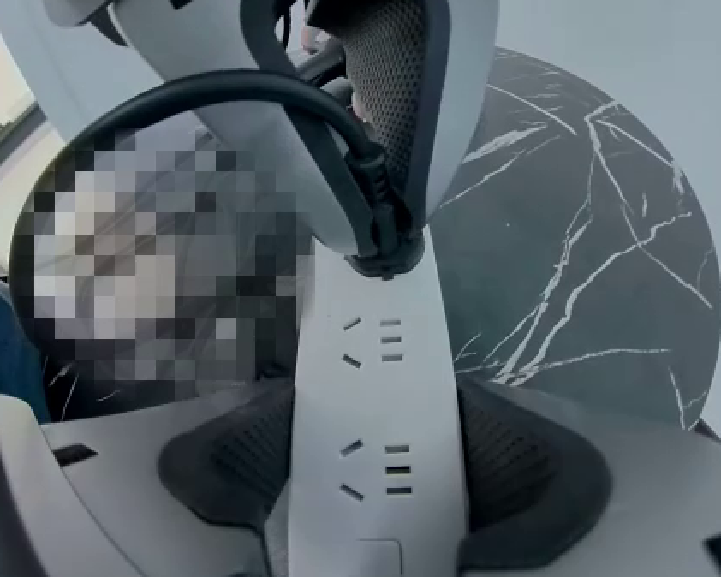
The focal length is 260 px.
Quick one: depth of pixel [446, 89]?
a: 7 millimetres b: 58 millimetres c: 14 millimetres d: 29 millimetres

b

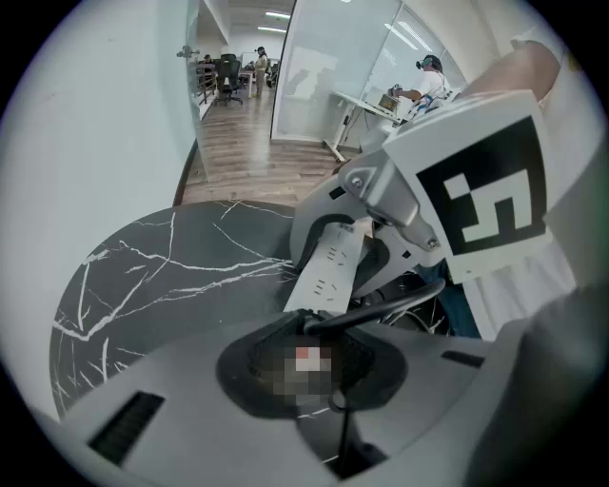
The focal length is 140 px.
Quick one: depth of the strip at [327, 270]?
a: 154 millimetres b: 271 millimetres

a

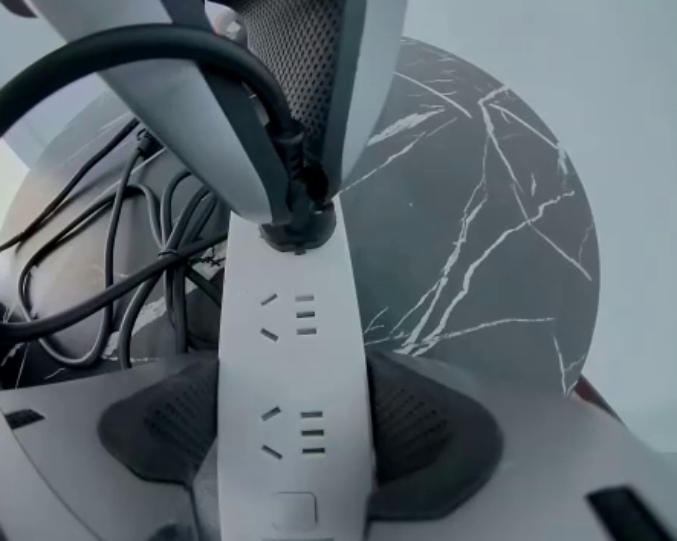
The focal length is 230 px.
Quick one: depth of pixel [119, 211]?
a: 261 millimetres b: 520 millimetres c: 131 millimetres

c

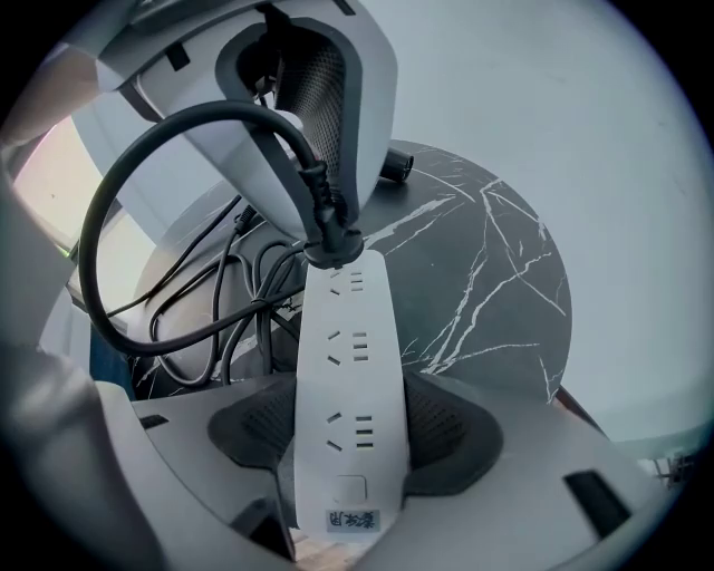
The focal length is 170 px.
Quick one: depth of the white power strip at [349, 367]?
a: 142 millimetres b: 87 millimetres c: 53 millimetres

b

